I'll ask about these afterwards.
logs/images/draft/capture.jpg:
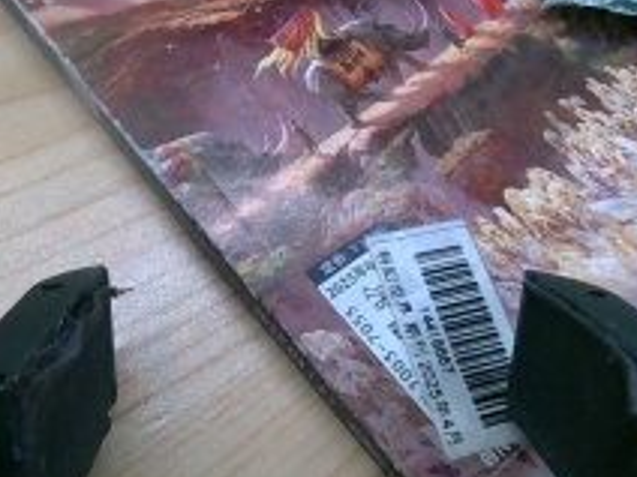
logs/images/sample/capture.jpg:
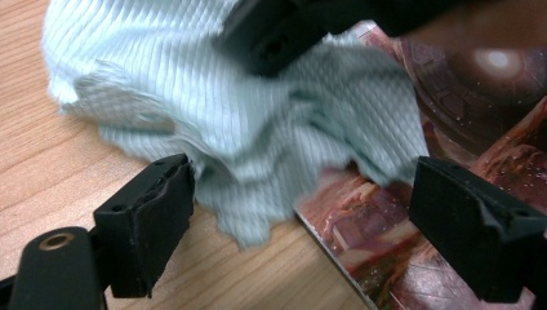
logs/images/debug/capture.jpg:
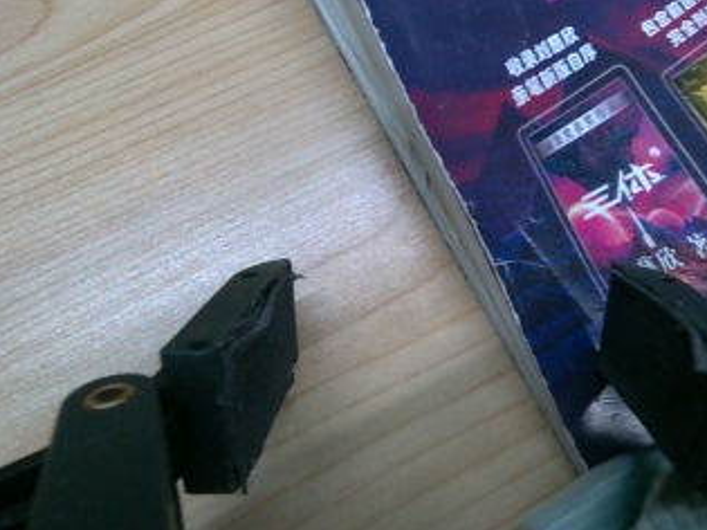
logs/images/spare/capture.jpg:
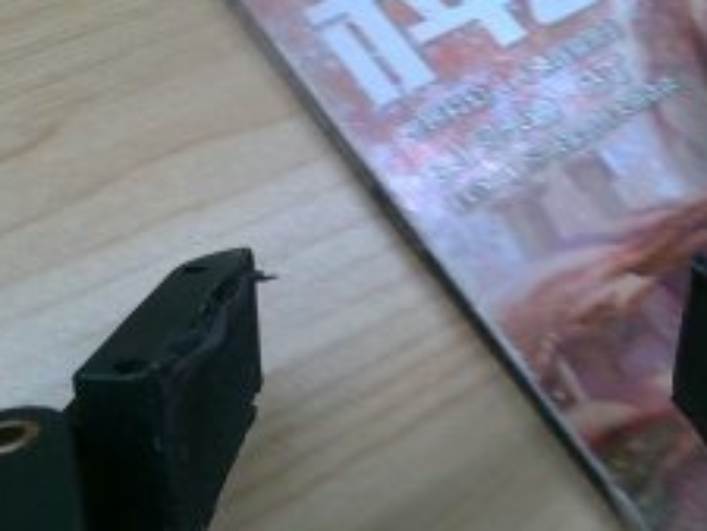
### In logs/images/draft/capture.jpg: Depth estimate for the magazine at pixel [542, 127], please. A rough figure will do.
138 mm

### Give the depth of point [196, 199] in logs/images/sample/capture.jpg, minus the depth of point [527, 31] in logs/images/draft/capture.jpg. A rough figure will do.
-59 mm

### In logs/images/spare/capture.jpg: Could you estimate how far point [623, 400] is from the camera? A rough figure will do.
111 mm

